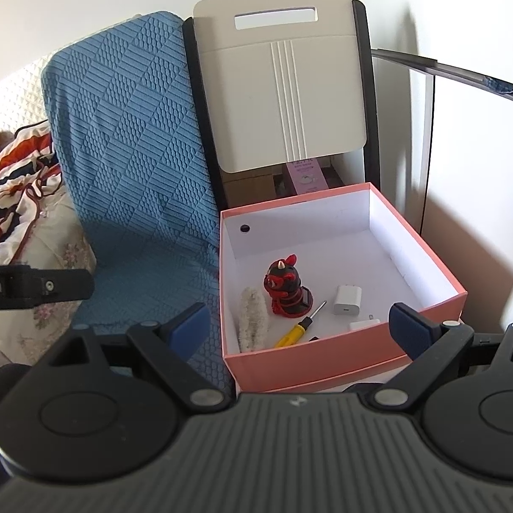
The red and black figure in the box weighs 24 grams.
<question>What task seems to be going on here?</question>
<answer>Picking up or sorting small items in a box</answer>
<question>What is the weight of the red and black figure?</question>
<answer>24 grams</answer>
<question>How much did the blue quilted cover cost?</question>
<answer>The photo can't tell us what the blue quilted cover cost.</answer>
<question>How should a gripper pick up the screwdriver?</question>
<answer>Grip it firmly by its handle and keep the metal tip pointed away from people.</answer>
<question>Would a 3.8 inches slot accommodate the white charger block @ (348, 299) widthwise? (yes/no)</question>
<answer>Yes</answer>
